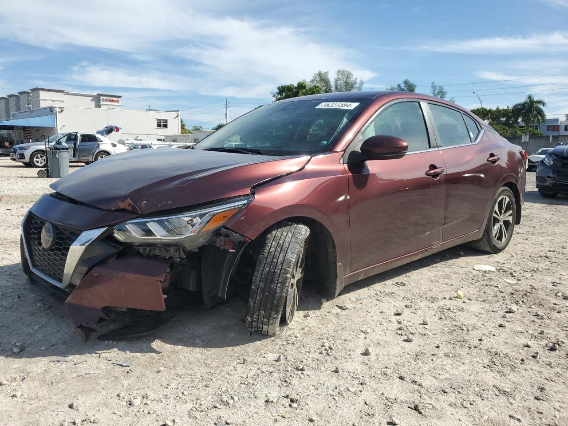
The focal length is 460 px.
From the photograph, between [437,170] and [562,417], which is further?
[437,170]

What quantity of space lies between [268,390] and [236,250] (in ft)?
2.53

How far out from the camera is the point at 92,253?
248 centimetres

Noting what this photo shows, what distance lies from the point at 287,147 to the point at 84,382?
197 centimetres

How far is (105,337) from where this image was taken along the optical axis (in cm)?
275

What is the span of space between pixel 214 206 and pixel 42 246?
118cm

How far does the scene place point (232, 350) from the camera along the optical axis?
8.88 feet

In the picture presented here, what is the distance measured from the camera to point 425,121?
13.2ft

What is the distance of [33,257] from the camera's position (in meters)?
3.01

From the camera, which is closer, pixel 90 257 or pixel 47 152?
pixel 90 257

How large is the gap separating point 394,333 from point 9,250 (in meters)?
4.08

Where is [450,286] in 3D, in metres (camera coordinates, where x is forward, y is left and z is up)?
(3.96, -1.44, -0.64)

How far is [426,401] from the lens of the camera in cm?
223

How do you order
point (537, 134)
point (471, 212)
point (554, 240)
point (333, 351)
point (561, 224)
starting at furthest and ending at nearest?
point (537, 134) → point (561, 224) → point (554, 240) → point (471, 212) → point (333, 351)

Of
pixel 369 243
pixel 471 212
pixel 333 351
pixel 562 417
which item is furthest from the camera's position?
pixel 471 212

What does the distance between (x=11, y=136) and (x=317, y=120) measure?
60401 millimetres

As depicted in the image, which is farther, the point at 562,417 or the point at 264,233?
the point at 264,233

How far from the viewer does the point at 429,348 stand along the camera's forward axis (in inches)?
111

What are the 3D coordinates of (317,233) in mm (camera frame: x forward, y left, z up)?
(3094, -224, -137)

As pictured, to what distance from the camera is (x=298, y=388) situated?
2.32 metres

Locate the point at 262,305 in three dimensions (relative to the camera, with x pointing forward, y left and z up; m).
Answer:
(2.71, 0.13, -0.55)

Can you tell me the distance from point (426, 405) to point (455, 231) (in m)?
2.32

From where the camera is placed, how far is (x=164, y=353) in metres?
2.65
